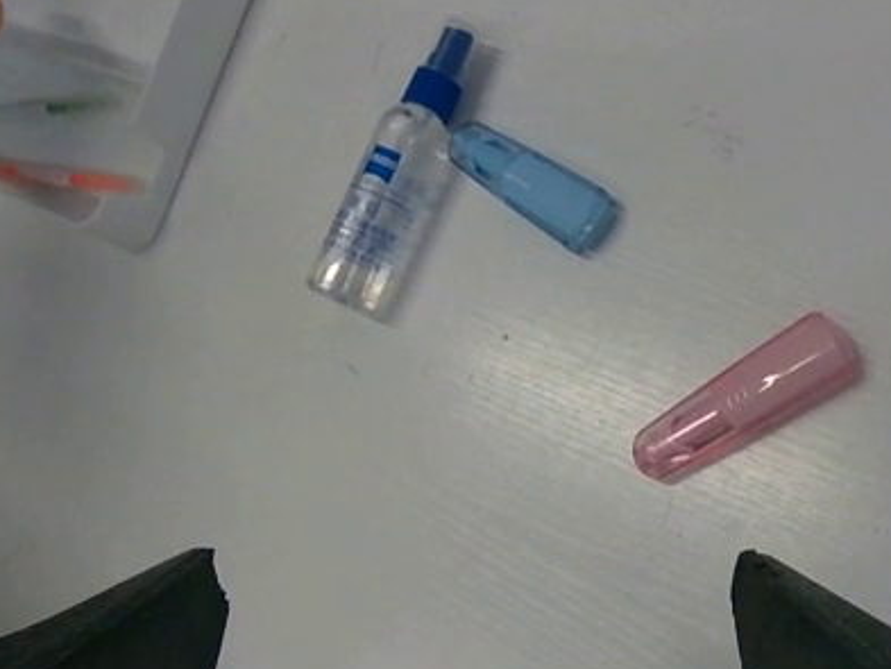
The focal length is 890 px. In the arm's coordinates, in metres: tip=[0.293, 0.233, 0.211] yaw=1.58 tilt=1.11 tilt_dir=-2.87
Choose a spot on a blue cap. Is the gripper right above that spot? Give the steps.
Blue cap: pixel (436, 89)
Going straight down, the gripper lands at: (740, 597)
Error right in the picture ≈ -0.111 m
Error up in the picture ≈ 0.212 m
Picture right, in the arm's axes = (cos(yaw), sin(yaw)) = (cos(1.58), sin(1.58)) = (-0.009, 1.000)
Picture up, in the arm's axes = (-sin(yaw), cos(yaw)) = (-1.000, -0.009)
Move = error right × picture right + error up × picture up = -0.111 × (-0.009, 1.000) + 0.212 × (-1.000, -0.009) = (-0.211, -0.113) m
New position = tip + move = (0.293, 0.233) + (-0.211, -0.113) = (0.082, 0.120) m
Length of the move = √((-0.211)² + (-0.113)²) = 0.239 m
Lined up (within 0.02 m)? 0.239 ≥ 0.02, so no
